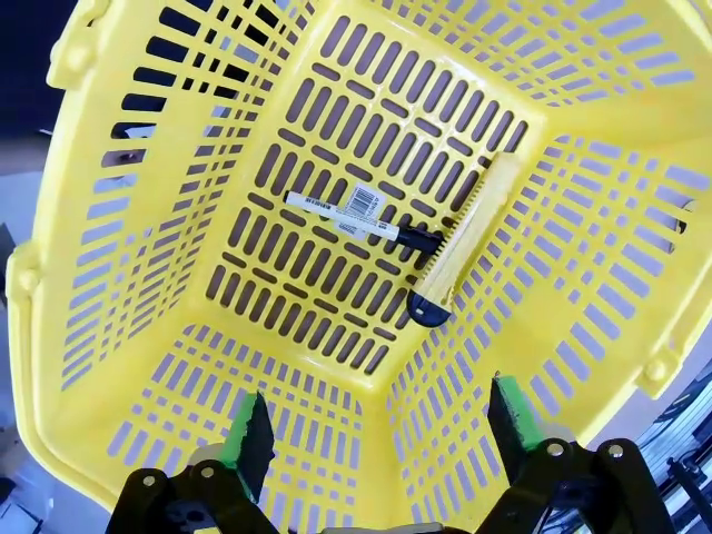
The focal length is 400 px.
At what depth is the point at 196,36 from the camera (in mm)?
139

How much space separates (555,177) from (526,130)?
2.07 inches

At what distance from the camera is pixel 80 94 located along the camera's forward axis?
0.102m

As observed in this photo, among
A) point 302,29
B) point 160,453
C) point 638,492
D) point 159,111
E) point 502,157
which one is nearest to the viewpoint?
point 638,492

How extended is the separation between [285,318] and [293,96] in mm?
178

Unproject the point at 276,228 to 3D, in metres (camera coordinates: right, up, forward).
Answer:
(-0.059, 0.031, 0.305)

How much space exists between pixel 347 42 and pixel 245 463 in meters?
0.265

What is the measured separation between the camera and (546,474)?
0.079 meters

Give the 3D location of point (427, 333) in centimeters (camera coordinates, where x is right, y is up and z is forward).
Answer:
(6.1, -5.3, 32.3)

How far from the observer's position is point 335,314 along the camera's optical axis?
33.0 cm

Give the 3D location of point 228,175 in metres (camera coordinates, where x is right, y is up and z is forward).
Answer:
(-0.089, 0.067, 0.273)

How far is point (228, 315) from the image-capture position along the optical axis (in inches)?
12.99

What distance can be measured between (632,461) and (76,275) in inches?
8.35

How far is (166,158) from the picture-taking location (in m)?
0.178

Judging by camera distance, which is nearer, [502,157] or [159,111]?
[159,111]

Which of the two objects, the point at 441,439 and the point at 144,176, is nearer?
the point at 144,176

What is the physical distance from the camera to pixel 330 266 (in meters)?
0.315

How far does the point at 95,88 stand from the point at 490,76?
0.250 metres

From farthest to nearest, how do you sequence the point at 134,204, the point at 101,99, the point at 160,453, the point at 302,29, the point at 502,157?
the point at 502,157 > the point at 302,29 > the point at 160,453 > the point at 134,204 > the point at 101,99

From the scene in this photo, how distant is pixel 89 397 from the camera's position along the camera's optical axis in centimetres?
19.8

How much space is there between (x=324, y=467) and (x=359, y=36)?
30.9cm

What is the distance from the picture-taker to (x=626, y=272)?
16.4 centimetres

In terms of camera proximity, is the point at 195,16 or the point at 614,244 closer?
the point at 195,16
